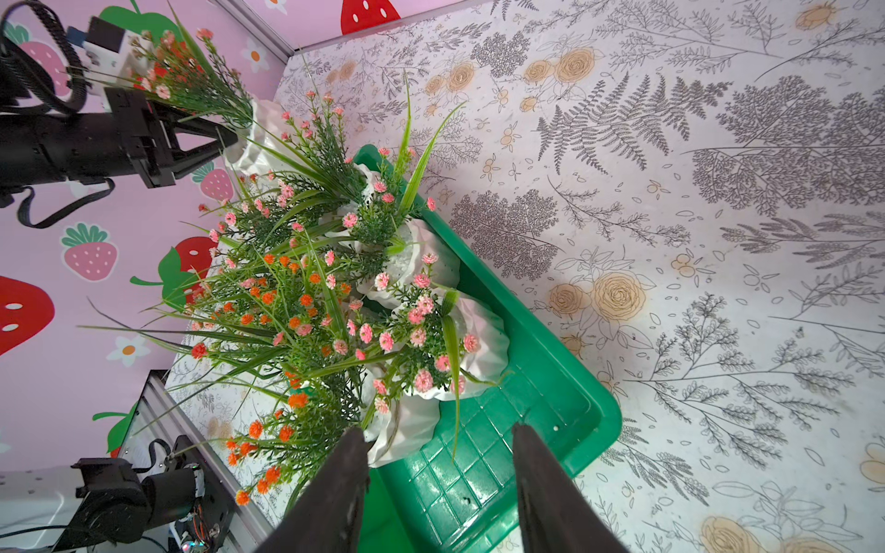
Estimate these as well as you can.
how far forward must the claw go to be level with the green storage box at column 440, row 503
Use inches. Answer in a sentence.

The axial distance from the jaws to the green storage box at column 440, row 503 is 4.3 inches.

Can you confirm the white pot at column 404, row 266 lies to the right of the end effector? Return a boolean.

false

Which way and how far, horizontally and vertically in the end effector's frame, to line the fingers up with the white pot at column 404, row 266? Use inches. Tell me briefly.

Move 1.2 inches left and 1.3 inches down.

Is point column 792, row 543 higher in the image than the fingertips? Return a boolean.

False.

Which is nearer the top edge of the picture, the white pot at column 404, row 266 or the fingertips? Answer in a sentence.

The white pot at column 404, row 266 is nearer the top of the picture than the fingertips.

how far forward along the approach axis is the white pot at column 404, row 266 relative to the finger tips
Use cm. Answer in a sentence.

Along where the gripper points, the separation between its tips and the white pot at column 404, row 266 is 18.7 centimeters.

